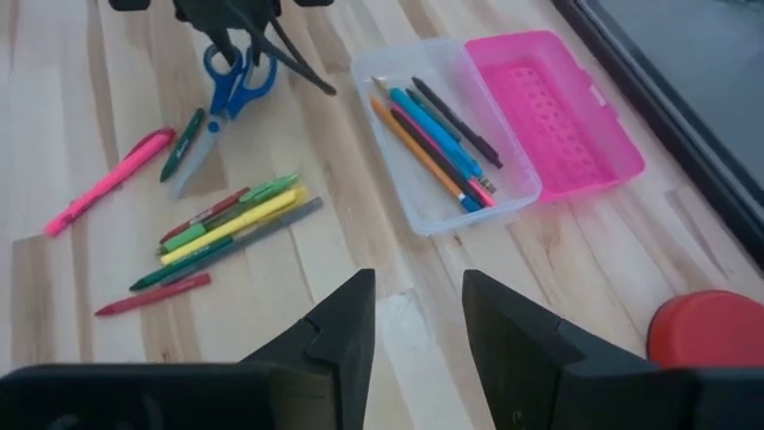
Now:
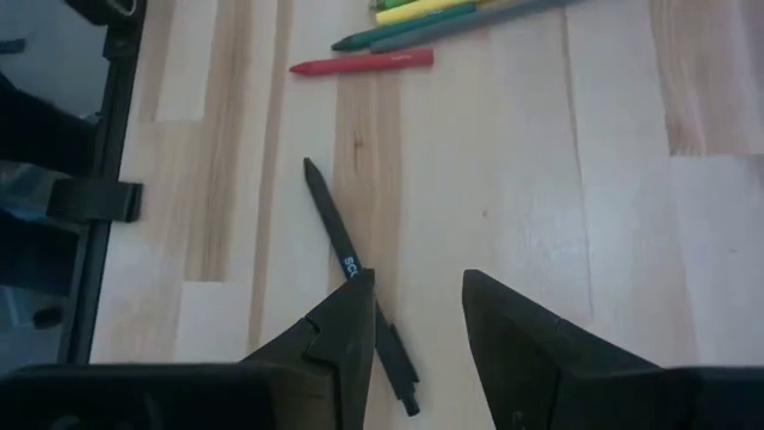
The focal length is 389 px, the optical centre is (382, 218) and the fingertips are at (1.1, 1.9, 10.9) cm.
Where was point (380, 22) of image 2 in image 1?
[165, 263]
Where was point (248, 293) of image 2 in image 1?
out of view
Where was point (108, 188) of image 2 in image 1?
out of view
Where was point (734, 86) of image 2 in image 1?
[390, 251]
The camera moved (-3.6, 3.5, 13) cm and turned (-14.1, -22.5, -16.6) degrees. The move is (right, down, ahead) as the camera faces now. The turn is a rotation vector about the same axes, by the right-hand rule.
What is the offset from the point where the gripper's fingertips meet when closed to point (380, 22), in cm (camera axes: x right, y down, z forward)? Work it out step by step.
Match in image 1: (165, 263)
Lens distortion: small
With the camera's turn undone = (165, 263) rotated by (14.1, 22.5, 16.6) degrees = (343, 131)
Disparity in y = 131 - 22 = 109 px
Pixels from centre = 131 - 218 = -87 px
Depth = (focal length · move down - pixels from centre · move ahead) / disparity = (389 · 3.5 - (-87) · 13) / 109 = (1361.5 - (-1131)) / 109 = 2492.5 / 109 = 22.9 cm
Right of the camera = (x - centre x) · depth / focal length = (380 - 382) · 22.9 / 389 = -0.1 cm
Down from the camera = (y - centre y) · depth / focal length = (22 - 218) · 22.9 / 389 = -11.5 cm
Offset = (right, down, depth) - fingertips = (-0.1, -11.5, 22.9) - (1.1, 1.9, 10.9) = (-1.2, -13.4, 12.0) cm
Between the fingers? no
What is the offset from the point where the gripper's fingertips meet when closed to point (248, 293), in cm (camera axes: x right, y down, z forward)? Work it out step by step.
Match in image 1: out of view, so can't triangulate
Depth ≈ 21.6 cm
Right of the camera = (x - centre x) · depth / focal length = (248 - 382) · 21.6 / 389 = -7.4 cm
Down from the camera = (y - centre y) · depth / focal length = (293 - 218) · 21.6 / 389 = 4.2 cm
Offset = (right, down, depth) - fingertips = (-7.4, 4.2, 21.6) - (1.1, 1.9, 10.9) = (-8.5, 2.3, 10.7) cm
Between the fingers? no
